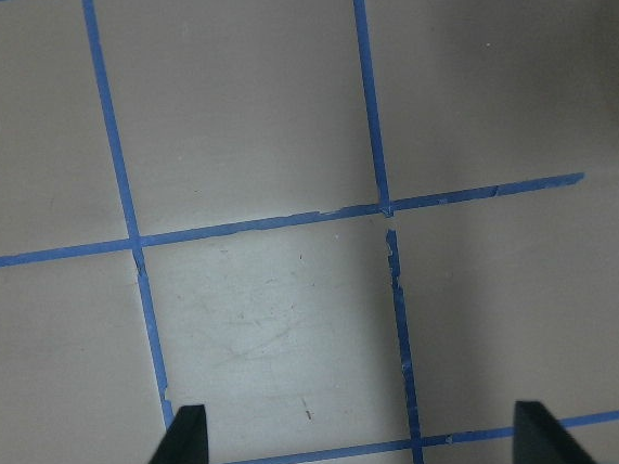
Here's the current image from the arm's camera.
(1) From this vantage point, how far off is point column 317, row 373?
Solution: 19.4 in.
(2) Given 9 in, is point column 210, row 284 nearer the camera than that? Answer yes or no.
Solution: no
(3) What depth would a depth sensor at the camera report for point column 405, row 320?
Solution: I'd say 19.0 in.
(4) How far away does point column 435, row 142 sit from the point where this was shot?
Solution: Maybe 18.1 in.
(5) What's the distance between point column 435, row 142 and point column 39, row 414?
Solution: approx 18.5 in
